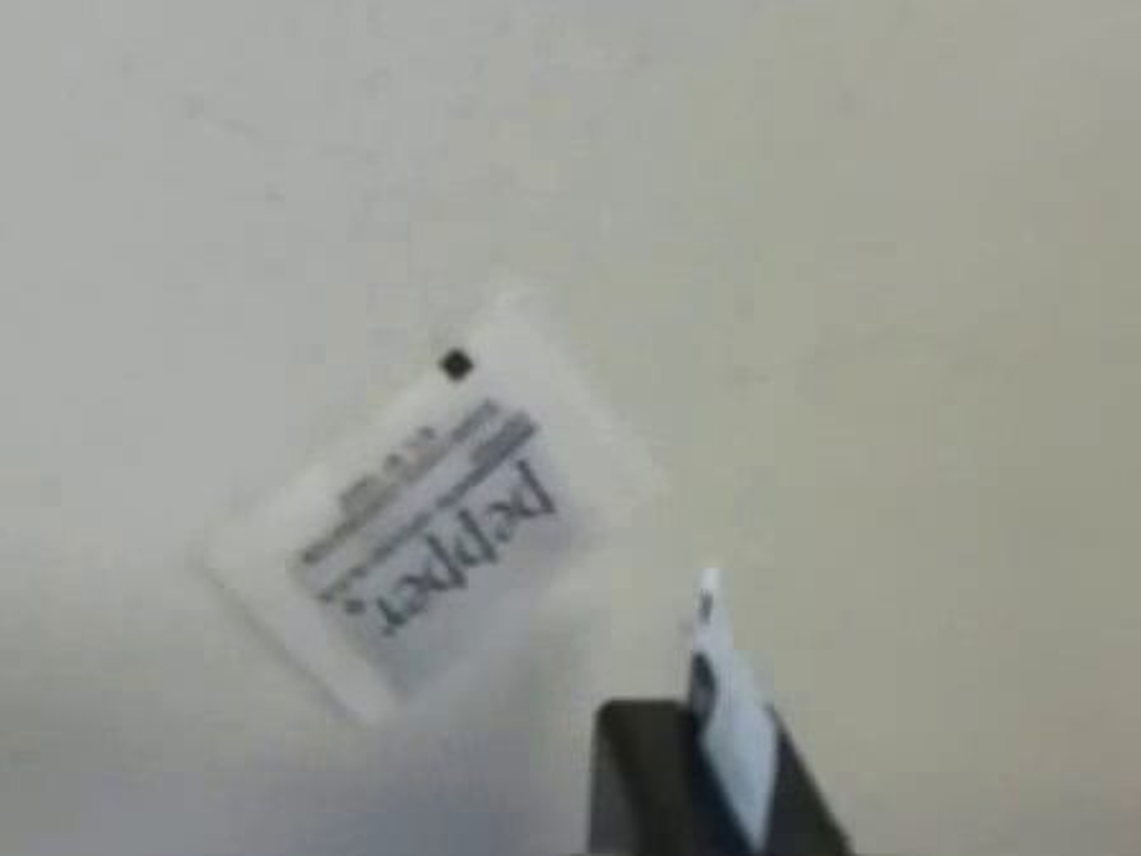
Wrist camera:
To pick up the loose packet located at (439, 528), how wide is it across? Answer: 26 millimetres
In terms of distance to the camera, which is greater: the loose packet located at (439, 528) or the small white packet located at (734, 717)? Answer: the loose packet
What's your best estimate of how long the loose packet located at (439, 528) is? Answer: 41 millimetres
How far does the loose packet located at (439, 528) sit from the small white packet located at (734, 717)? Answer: 38 millimetres
